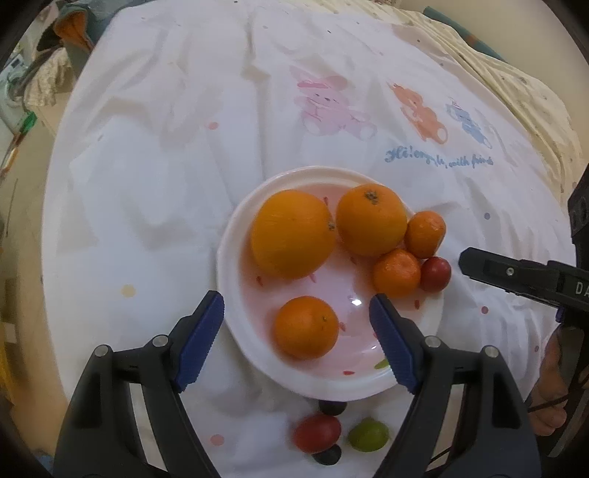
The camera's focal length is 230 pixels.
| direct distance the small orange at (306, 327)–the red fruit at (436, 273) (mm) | 120 |
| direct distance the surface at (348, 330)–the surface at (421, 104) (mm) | 384 |
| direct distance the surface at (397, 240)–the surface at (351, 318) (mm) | 75 |
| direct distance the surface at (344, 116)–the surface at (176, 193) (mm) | 220 |
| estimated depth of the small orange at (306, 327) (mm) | 136 |
